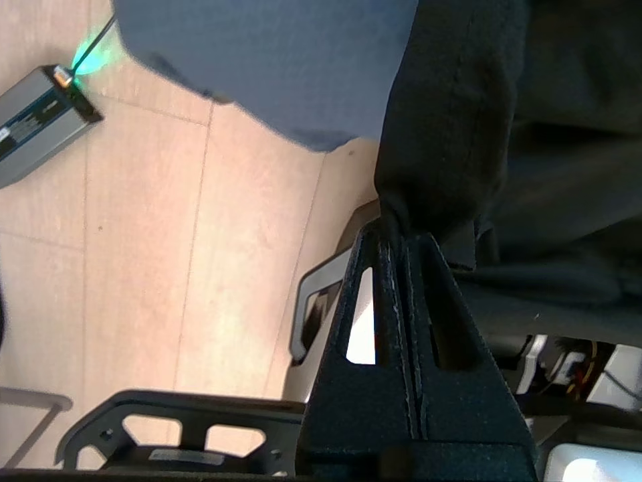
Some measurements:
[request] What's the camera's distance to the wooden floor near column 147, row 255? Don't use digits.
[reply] Eighty-two centimetres.
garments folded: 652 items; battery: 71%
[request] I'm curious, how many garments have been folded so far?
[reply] 652 items
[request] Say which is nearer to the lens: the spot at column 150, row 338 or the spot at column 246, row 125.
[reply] The spot at column 246, row 125.
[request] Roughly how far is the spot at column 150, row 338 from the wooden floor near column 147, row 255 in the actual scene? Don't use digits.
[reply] Eighteen centimetres.
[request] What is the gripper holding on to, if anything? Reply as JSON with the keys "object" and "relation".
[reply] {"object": "black cloth", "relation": "held between the gripper's fingers"}
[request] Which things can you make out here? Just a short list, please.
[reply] Black gripper, black cloth, blue-grey fabric, grey box with a cable, wooden floor
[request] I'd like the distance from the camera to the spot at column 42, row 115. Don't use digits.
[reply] Sixty-eight centimetres.
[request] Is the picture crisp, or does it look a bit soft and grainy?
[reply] A bit soft and grainy
